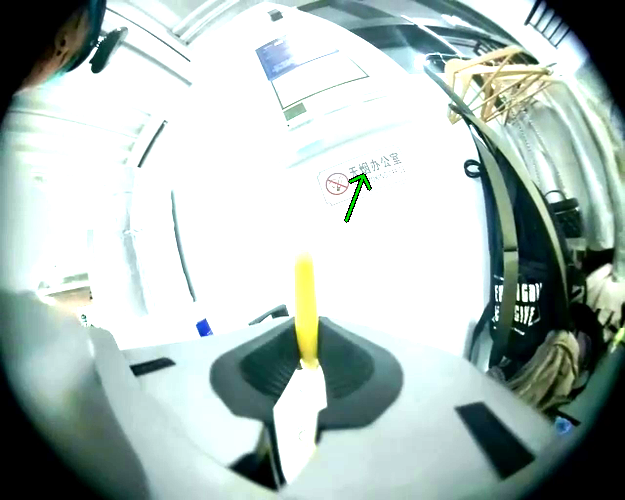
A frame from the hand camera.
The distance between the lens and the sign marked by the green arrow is 357mm.
